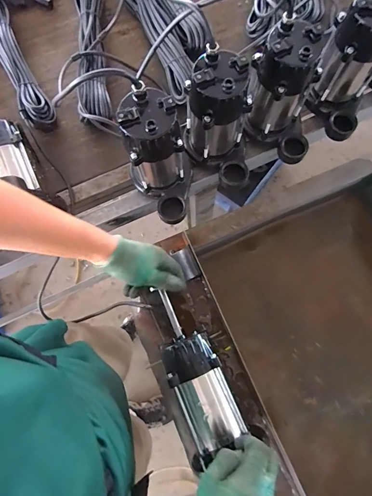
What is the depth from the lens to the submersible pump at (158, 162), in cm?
53.2
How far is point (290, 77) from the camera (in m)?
0.508
